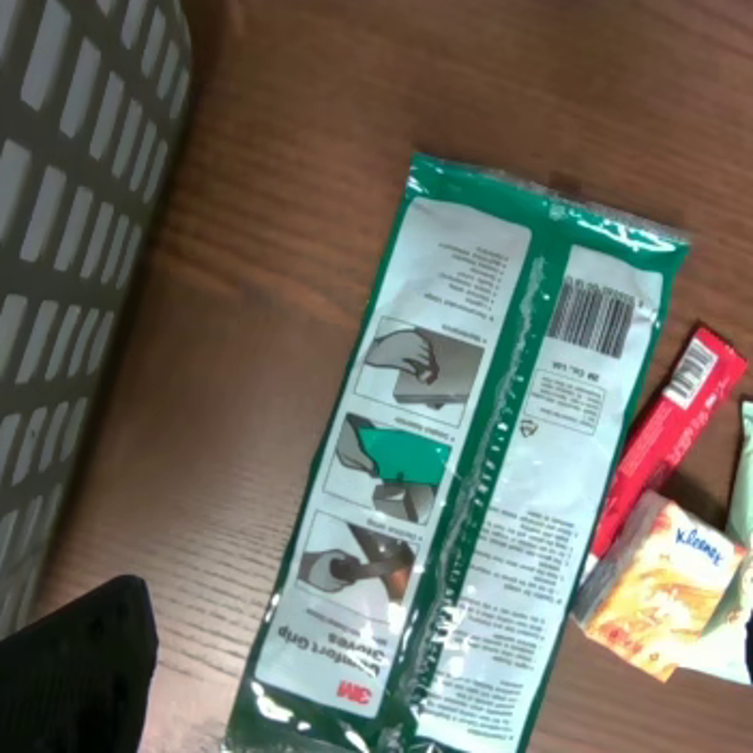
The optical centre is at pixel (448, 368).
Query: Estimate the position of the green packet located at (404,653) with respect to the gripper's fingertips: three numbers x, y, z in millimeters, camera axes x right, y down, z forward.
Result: (-20, 97, 224)
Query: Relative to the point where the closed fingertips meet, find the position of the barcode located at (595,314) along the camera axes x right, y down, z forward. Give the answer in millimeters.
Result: (70, -59, 233)
